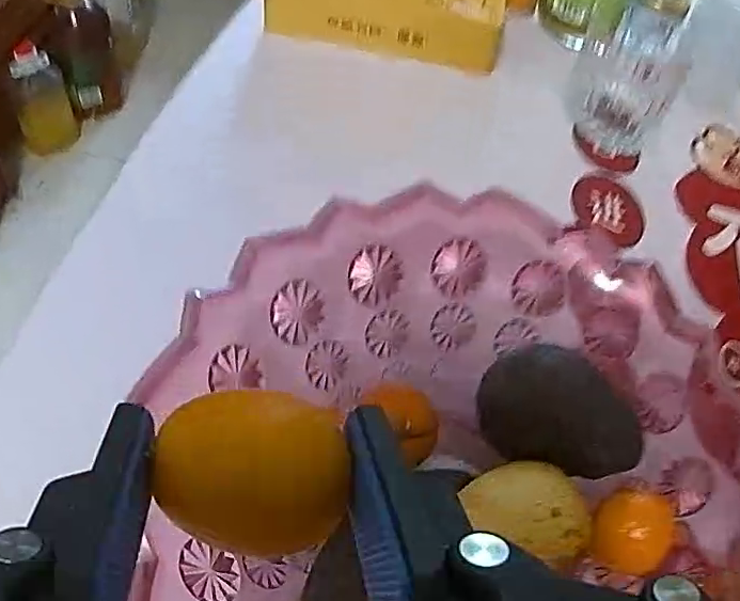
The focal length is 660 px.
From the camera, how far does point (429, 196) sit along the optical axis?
1.021ft

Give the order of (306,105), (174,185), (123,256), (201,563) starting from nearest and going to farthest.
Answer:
(201,563) → (123,256) → (174,185) → (306,105)

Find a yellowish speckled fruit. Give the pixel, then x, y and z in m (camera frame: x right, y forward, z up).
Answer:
(525, 496), at (0.062, 0.243, -0.075)

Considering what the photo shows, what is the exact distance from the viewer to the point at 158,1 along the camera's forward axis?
5.339 ft

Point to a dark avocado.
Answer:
(557, 410)

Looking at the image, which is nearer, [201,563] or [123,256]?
[201,563]

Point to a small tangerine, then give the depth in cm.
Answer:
(632, 528), 24.6 cm

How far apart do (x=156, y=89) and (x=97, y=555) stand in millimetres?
1551

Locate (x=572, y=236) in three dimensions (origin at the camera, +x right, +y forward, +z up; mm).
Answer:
(102, 316, 30)

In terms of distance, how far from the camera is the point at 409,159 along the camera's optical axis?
16.46 inches

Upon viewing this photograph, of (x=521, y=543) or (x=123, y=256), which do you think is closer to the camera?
(x=521, y=543)

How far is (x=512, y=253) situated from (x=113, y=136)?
4.152ft

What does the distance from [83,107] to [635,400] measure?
1.376m

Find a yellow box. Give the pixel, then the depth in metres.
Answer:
(380, 5), 0.444 metres

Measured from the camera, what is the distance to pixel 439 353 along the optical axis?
12.91 inches

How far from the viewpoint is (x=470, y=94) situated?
462 millimetres

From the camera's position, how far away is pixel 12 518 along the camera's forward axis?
26.5 centimetres

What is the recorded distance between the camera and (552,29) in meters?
0.516

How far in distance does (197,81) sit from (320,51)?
97 millimetres

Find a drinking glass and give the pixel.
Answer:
(615, 92)

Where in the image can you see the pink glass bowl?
(456, 271)

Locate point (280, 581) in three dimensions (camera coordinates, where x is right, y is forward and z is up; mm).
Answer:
(-33, 254, -117)

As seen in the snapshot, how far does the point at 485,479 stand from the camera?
25.7 centimetres
